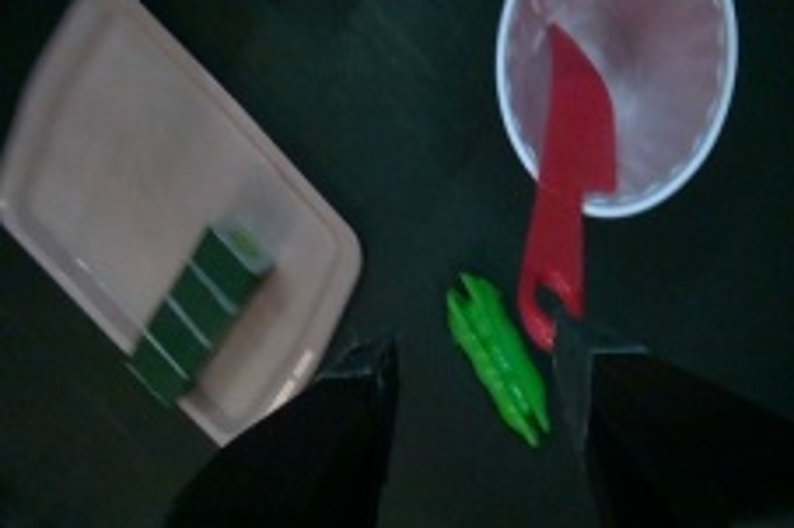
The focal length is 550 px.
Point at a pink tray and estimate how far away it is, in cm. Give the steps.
Pixel: (124, 148)
Opposite edges: (77, 298), (253, 128)
Size in pixels = √((253 − 77)² + (298 − 128)²) = 245 px
Real size ≈ 16.1 cm
Distance from the camera = focal length × real size / size in pixels = 550 × 16.1 / 245 = 36.1 cm
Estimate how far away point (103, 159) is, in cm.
37.3
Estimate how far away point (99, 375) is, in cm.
39.5
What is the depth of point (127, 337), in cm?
38.7
